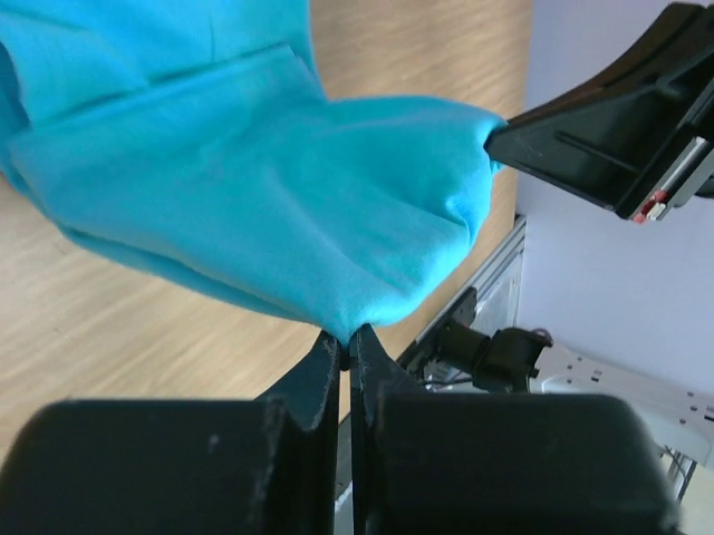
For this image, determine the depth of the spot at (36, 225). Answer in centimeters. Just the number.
21.5
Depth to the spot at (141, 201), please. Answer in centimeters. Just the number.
20.0
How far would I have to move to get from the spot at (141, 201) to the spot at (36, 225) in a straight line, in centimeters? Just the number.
6.3
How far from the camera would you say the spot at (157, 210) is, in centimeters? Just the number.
19.5
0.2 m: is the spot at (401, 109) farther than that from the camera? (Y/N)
Y
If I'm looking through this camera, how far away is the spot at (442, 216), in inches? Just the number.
7.9
